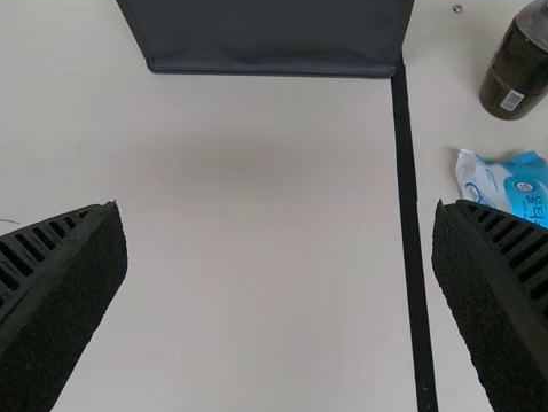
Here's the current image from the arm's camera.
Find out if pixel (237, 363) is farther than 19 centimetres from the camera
Yep
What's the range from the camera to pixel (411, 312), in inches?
16.5 inches
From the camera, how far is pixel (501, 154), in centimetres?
47.4 centimetres
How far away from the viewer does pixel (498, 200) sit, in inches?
15.7 inches
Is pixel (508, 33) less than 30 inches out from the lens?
Yep
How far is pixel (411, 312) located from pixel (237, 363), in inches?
6.5 inches
